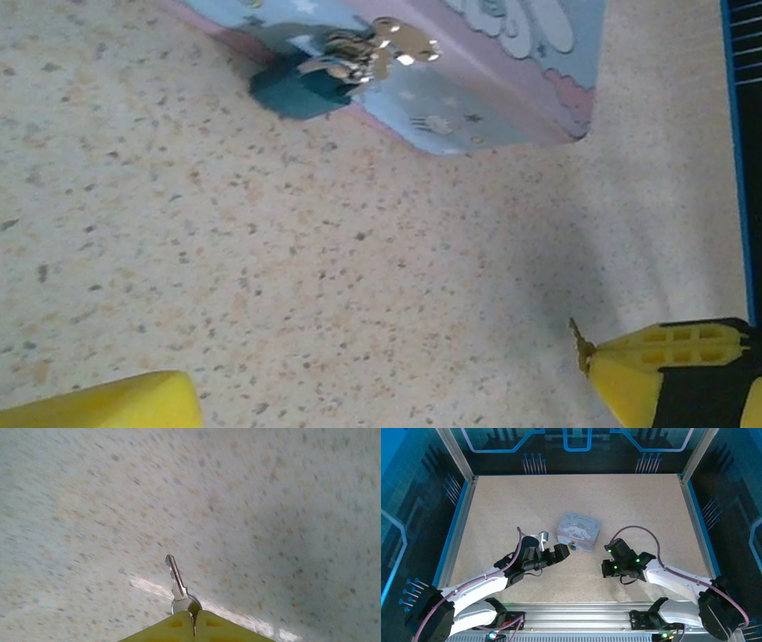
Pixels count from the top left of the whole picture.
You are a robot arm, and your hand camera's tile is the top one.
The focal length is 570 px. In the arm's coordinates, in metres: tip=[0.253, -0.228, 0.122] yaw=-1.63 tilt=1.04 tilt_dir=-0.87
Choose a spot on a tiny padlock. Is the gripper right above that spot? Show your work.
Tiny padlock: at (307, 86)
Going straight down, the gripper lands at: (169, 352)
Gap right in the image ≈ 0.023 m
Gap up in the image ≈ 0.082 m
Image right, in the arm's axes = (cos(yaw), sin(yaw)) = (cos(-1.63), sin(-1.63)) = (-0.059, -0.998)
Image up, in the arm's axes = (-sin(yaw), cos(yaw)) = (0.998, -0.059)
Move = gap right × image right + gap up × image up = 0.023 × (-0.059, -0.998) + 0.082 × (0.998, -0.059) = (0.080, -0.028) m
Goal = tip + move = (0.253, -0.228) + (0.080, -0.028) = (0.333, -0.256) m
Distance to move = √(0.080² + (-0.028)²) = 0.085 m
Lined up (within 0.02 m)? 0.085 ≥ 0.02, so no
